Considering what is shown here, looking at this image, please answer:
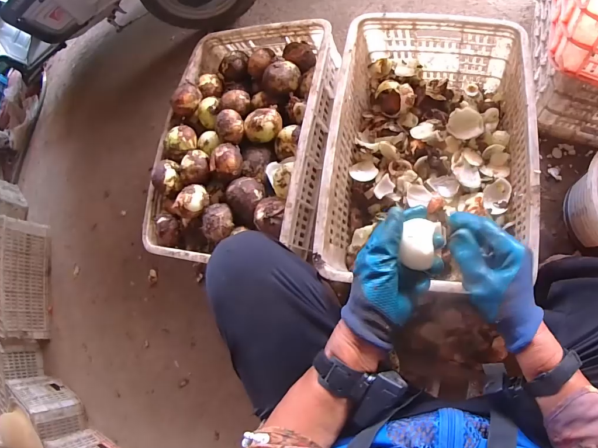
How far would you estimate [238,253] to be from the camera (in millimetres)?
400

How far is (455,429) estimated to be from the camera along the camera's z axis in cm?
28.5

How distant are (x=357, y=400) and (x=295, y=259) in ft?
0.610

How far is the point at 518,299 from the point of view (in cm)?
28.0

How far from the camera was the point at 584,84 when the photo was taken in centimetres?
43.2

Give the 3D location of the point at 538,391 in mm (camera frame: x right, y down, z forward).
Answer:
(219, 172, 267)

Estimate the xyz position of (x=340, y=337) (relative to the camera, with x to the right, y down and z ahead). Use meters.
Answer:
(0.038, 0.112, 0.347)

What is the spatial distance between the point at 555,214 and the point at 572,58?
1.123ft

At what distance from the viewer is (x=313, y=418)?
1.105 ft

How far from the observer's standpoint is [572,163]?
23.05 inches

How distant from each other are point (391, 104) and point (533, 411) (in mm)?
582

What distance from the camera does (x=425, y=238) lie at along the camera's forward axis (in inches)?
13.56

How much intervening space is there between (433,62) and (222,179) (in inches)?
18.68

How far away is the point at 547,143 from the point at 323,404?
69.7cm

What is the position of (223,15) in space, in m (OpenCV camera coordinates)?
(-0.278, -0.613, 0.958)

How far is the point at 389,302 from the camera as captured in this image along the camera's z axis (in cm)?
34.2

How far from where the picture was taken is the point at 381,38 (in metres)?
0.617
